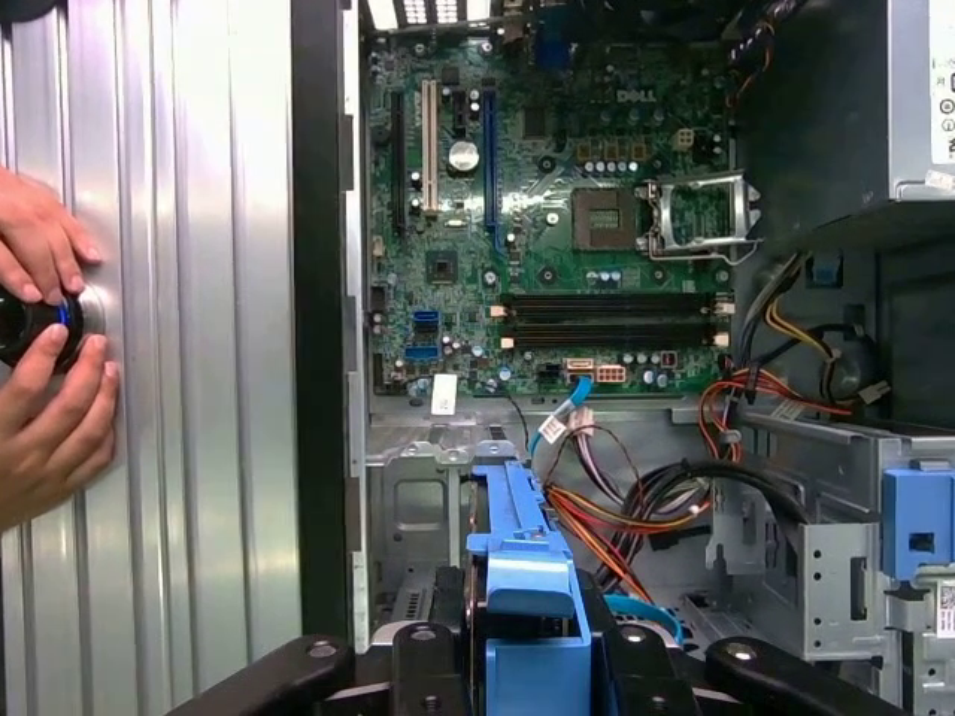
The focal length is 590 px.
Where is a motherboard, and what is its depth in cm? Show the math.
Pixel: (518, 282)
Edge pixels: (550, 51), (550, 393)
Span in pixels = 393 - 51 = 342 px
True span: about 22.9 cm
Depth = focal length * true span / span in pixels = 590 * 22.9 / 342 = 39.5 cm
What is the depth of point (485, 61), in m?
0.397
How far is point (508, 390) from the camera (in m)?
0.401
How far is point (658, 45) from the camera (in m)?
0.396
